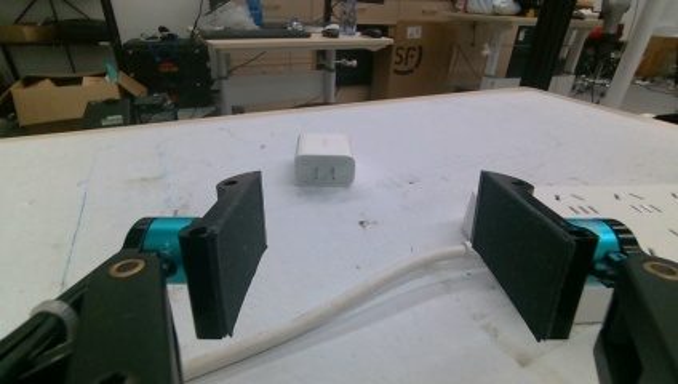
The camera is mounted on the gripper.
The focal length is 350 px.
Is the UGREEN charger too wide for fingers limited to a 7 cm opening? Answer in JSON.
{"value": false}

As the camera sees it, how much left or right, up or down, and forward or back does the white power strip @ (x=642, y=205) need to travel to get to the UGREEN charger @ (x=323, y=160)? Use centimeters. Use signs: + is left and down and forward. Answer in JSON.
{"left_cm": 20.1, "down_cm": -3.2, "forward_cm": 5.1}

